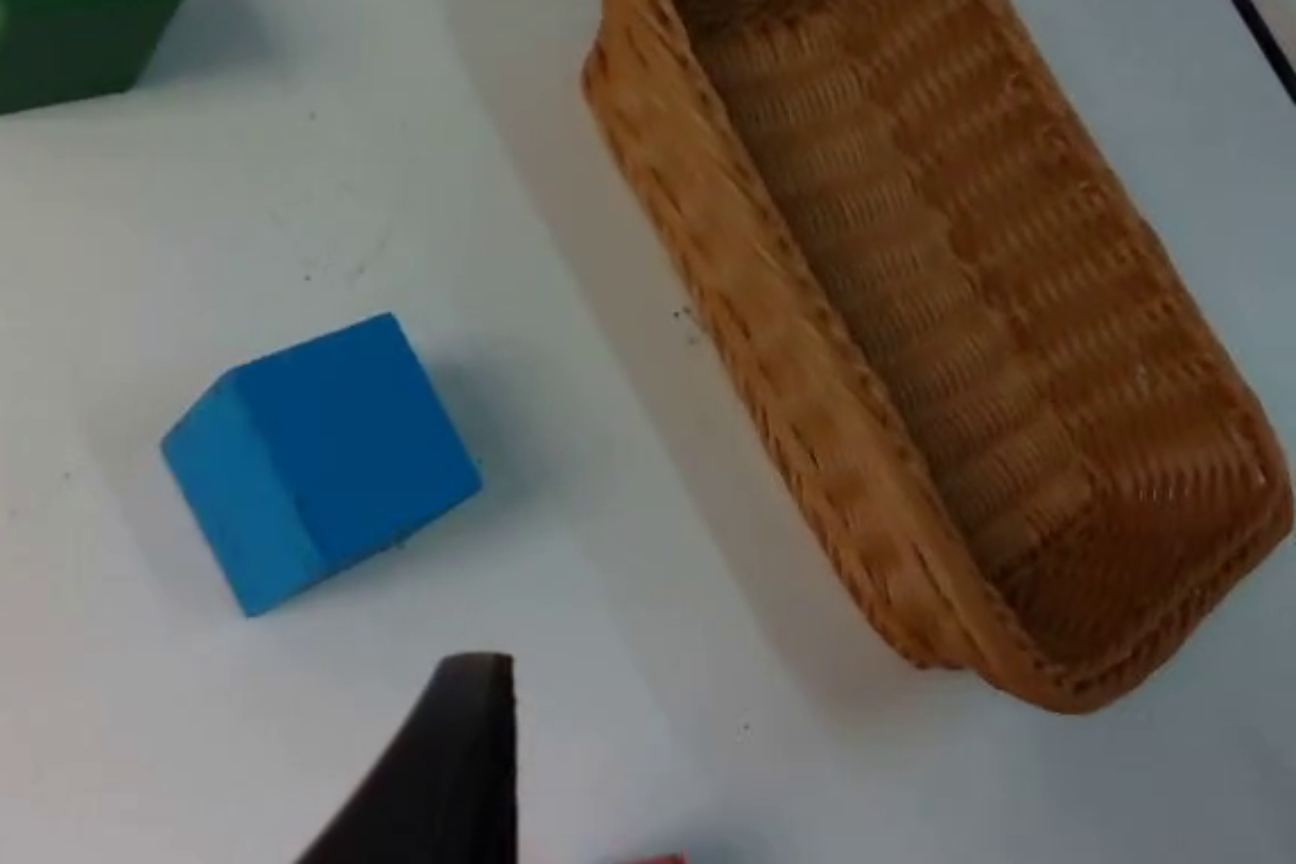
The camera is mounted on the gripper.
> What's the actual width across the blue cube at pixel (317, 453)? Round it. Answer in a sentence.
It measures about 7 centimeters.
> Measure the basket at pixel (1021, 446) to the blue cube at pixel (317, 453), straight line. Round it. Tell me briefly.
Roughly 31 centimeters in a straight line.
